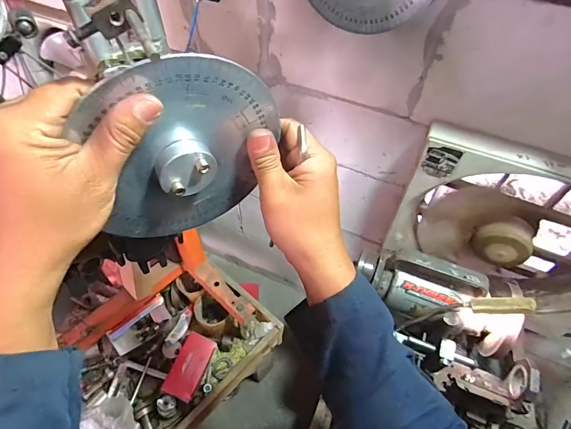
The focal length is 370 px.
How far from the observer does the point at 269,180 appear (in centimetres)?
29.0

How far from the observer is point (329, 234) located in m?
0.30

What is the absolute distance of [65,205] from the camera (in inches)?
8.18

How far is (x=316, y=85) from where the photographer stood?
0.63 metres

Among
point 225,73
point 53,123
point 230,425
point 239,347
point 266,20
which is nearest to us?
point 53,123

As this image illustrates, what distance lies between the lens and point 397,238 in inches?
29.69

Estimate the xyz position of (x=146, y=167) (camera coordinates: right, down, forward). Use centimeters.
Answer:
(-10.0, -3.4, 26.2)

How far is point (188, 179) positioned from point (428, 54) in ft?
1.33

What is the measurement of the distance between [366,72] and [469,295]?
0.38m

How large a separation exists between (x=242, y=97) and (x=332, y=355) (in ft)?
0.73

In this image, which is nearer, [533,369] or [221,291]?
[533,369]

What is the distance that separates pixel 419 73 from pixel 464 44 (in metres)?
0.07

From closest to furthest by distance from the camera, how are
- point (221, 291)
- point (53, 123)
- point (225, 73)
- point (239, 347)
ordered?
1. point (53, 123)
2. point (225, 73)
3. point (221, 291)
4. point (239, 347)

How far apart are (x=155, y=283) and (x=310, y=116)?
1.540 feet

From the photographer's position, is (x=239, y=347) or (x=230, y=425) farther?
(x=230, y=425)

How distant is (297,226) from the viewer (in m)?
0.29

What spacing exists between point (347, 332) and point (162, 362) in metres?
0.66

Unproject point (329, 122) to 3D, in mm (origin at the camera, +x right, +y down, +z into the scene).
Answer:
(80, -169, 670)

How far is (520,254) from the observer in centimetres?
64.2

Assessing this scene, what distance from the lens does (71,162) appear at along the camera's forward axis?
8.07 inches

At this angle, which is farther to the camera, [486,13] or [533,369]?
[533,369]

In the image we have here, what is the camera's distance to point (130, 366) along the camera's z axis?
31.43 inches

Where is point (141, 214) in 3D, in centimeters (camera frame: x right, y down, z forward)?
(-11.5, 0.0, 29.4)
